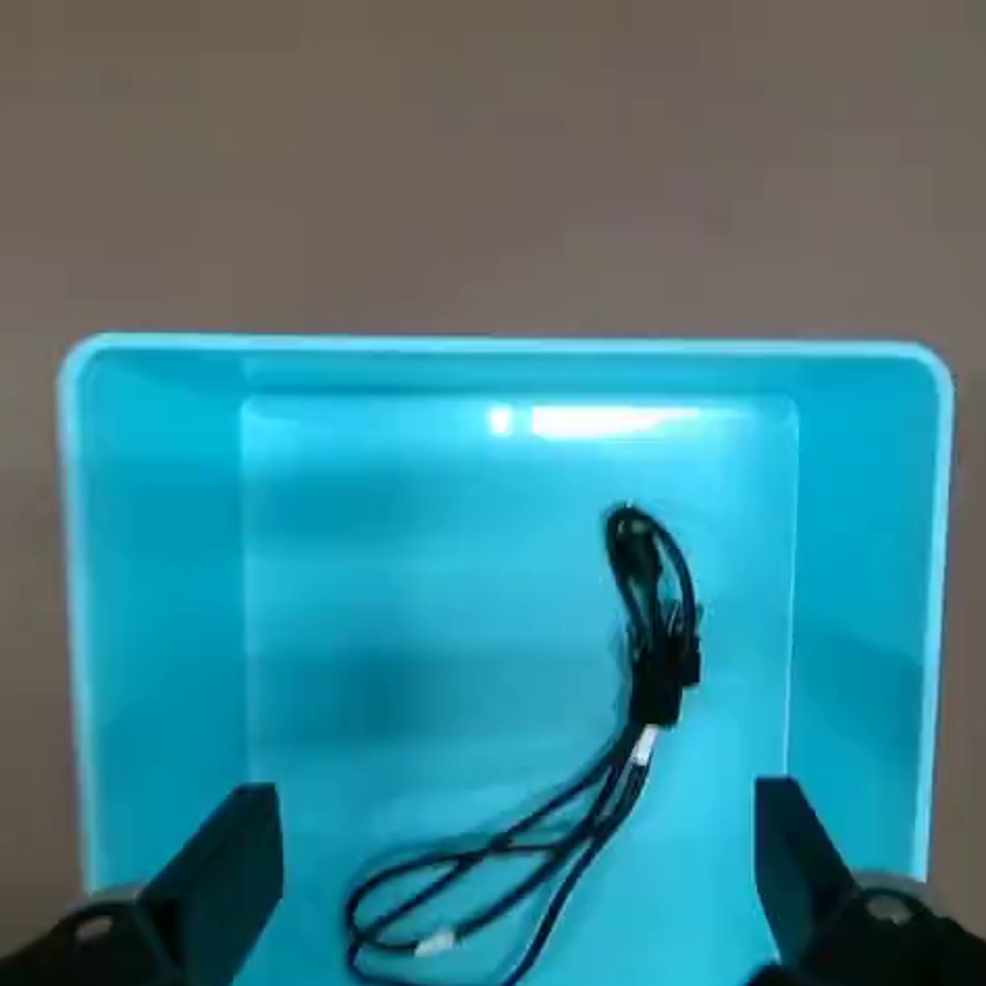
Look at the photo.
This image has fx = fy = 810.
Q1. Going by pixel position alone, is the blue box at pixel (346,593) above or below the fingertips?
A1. above

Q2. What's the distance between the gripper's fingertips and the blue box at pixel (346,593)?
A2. 18.4 cm

